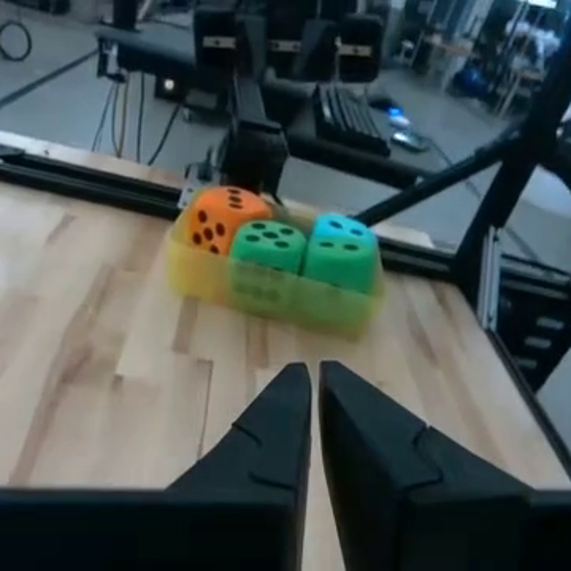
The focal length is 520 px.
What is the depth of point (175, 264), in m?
0.571
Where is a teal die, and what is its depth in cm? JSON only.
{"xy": [270, 243], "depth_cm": 56.8}
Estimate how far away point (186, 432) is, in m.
0.432
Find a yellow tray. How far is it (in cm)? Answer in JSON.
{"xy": [284, 295], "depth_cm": 57.4}
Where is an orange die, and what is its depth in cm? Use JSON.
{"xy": [224, 206], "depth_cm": 62.5}
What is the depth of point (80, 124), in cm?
335.2
